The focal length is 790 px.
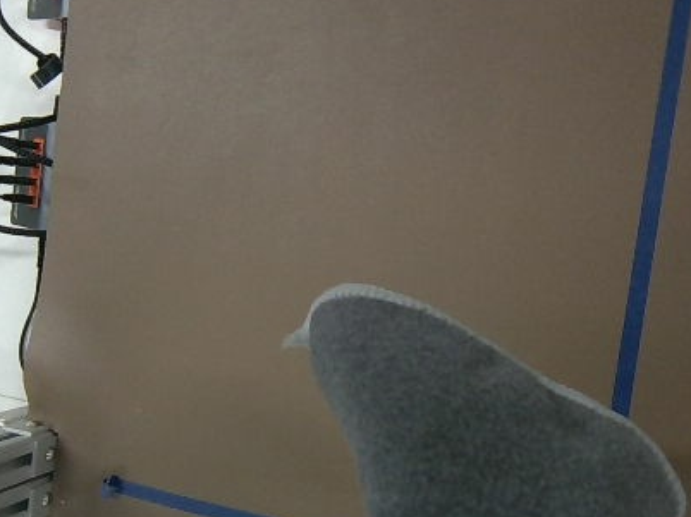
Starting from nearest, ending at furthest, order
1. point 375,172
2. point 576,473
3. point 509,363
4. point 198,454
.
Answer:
1. point 576,473
2. point 509,363
3. point 375,172
4. point 198,454

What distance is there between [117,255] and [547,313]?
0.29 metres

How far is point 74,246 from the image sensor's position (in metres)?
0.56

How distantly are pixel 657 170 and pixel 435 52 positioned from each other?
5.74 inches

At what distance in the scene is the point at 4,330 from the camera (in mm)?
713

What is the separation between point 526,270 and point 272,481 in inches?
8.41

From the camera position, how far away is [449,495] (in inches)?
6.79

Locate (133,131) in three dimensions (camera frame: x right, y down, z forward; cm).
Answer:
(-14.5, -8.7, 54.7)

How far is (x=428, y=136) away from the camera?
48.2 centimetres

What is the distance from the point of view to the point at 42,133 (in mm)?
658

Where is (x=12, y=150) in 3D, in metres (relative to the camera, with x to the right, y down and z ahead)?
(-0.273, -0.089, 0.659)

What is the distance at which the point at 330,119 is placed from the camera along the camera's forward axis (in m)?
0.50

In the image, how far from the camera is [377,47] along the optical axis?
0.49 metres

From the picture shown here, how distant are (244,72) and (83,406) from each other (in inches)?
10.16

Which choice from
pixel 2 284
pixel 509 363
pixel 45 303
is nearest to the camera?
pixel 509 363

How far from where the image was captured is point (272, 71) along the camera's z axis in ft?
1.69

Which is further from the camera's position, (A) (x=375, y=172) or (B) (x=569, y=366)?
(A) (x=375, y=172)

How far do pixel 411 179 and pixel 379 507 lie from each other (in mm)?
326

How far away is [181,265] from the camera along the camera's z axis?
1.757ft

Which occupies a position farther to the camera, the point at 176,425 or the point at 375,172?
the point at 176,425

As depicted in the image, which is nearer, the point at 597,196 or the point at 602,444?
the point at 602,444

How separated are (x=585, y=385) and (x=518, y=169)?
13.1 centimetres

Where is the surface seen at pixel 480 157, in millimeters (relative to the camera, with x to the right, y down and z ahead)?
(80, -60, 472)
